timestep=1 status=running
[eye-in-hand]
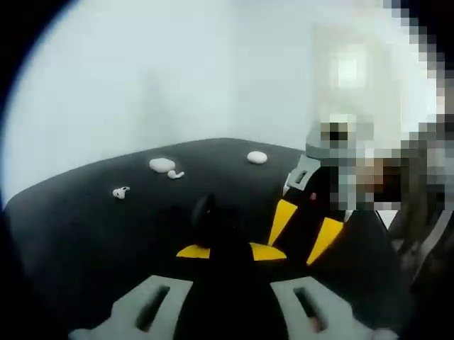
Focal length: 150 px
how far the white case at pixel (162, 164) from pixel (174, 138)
approximately 36.8 centimeters
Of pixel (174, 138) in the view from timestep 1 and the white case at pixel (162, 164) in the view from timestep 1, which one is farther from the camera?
pixel (174, 138) in the view from timestep 1
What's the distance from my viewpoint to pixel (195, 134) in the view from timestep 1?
approximately 71.2 centimeters
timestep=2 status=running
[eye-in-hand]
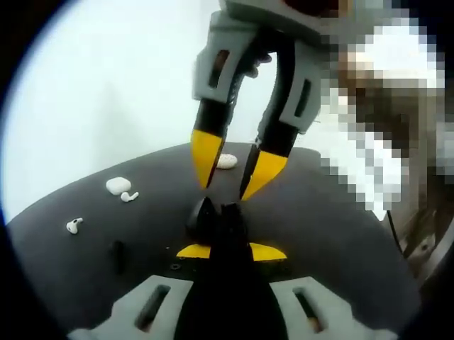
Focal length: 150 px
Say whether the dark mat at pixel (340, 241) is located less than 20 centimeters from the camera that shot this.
yes
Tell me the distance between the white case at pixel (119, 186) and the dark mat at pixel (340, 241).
approximately 32.8 centimeters
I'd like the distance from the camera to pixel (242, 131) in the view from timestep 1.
approximately 91.1 centimeters
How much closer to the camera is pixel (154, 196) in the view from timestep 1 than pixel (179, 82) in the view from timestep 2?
43.5 centimeters
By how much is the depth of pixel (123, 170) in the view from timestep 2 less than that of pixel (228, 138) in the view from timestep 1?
52.7 centimeters
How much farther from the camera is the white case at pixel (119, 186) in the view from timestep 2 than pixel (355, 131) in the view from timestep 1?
9.4 centimeters
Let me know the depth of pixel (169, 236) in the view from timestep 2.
approximately 13.0 centimeters
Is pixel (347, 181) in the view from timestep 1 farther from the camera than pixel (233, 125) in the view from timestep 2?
no
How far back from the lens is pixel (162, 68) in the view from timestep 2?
approximately 49.9 centimeters
